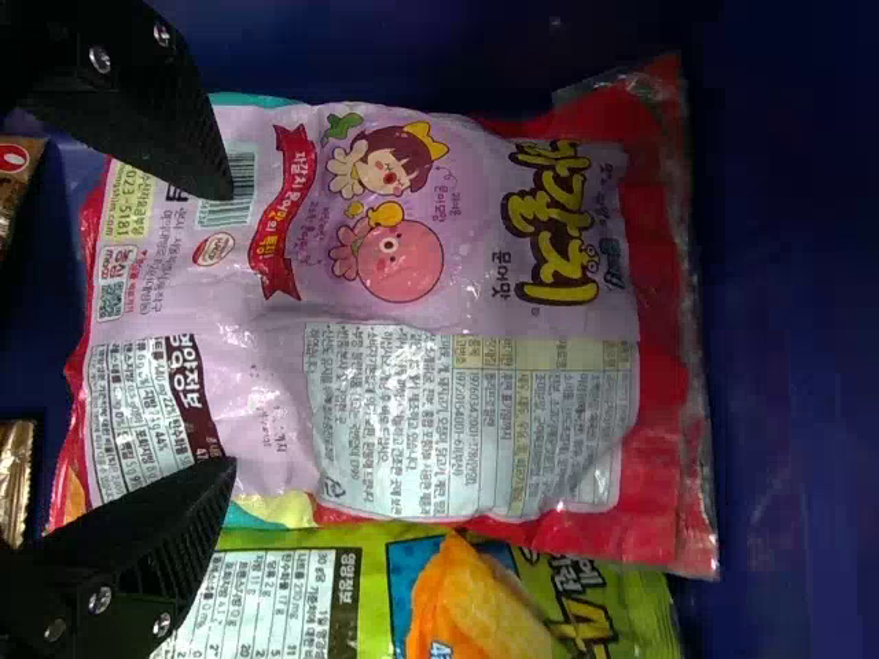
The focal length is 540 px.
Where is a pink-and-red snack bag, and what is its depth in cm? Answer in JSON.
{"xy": [467, 302], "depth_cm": 16.5}
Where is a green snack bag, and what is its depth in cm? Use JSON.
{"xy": [577, 597], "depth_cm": 17.8}
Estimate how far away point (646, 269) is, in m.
0.18
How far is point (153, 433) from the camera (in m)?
0.16
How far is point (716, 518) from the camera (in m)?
0.17
